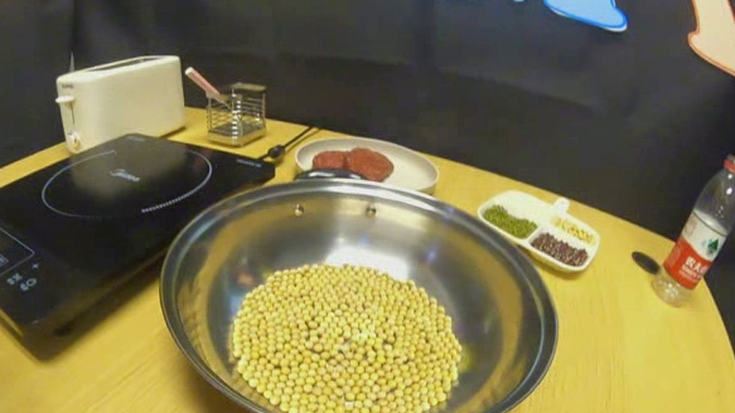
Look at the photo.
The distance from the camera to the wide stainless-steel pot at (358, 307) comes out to 307mm.
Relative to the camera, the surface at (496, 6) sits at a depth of 604mm.
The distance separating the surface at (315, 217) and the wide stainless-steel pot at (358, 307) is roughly 101mm.
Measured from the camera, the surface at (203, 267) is 267mm away.
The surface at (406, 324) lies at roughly 300mm from the camera.
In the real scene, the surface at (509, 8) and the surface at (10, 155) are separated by 1406mm, point to point.
